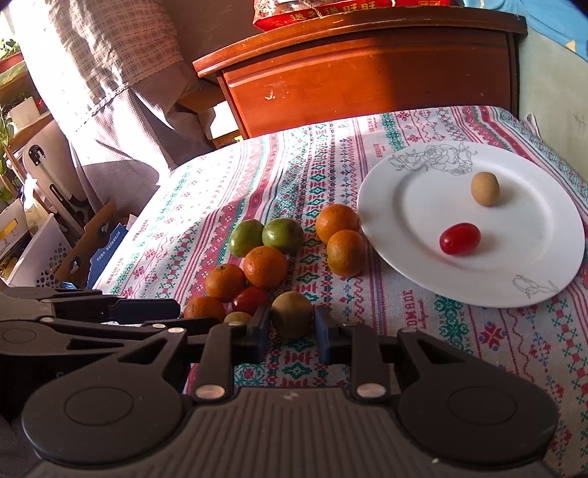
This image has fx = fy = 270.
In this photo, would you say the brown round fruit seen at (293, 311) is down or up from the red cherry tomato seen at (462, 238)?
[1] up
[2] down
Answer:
[2] down
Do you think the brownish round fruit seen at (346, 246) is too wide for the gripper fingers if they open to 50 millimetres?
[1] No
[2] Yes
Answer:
[1] No
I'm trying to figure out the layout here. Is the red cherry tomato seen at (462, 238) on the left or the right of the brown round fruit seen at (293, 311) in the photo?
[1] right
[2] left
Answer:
[1] right
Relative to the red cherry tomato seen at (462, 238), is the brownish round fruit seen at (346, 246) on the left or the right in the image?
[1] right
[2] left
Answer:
[2] left
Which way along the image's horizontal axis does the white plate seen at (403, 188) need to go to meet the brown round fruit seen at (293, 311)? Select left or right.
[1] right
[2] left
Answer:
[2] left
